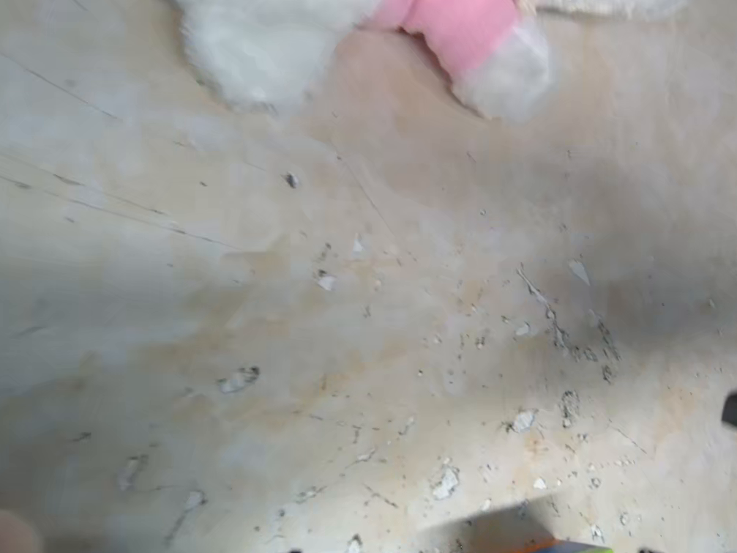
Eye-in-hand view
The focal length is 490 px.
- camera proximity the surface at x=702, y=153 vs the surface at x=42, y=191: The surface at x=42, y=191.
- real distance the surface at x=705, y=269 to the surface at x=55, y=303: 401 mm.
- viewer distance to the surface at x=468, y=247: 264 mm.
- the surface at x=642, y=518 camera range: 253 mm.
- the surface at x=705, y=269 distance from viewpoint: 345 mm.
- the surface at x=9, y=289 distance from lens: 191 mm.
